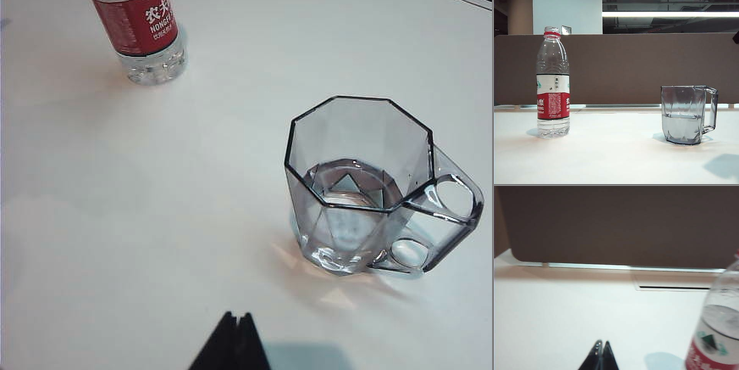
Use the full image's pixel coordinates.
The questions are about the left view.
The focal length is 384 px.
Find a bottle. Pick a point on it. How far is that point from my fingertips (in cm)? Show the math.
Where the fingertips would meet: pixel (240, 329), depth ≈ 9.6 cm
Bottle: pixel (140, 23), depth ≈ 33.6 cm
Ahead = object depth - fingertip depth = 33.6 - 9.6 = 24.0 cm
Right of the fingertips ≈ -10.9 cm
Down from the fingertips ≈ -17.2 cm
Straight-line distance = sqrt(ahead^2 + right^2 + down^2) = sqrt(24.0^2 + (-10.9)^2 + (-17.2)^2) = 31.5 cm
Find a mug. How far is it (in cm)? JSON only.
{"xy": [359, 190], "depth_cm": 29.0}
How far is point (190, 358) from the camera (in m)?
0.243
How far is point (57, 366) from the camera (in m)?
0.243
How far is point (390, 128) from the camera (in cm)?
22.7
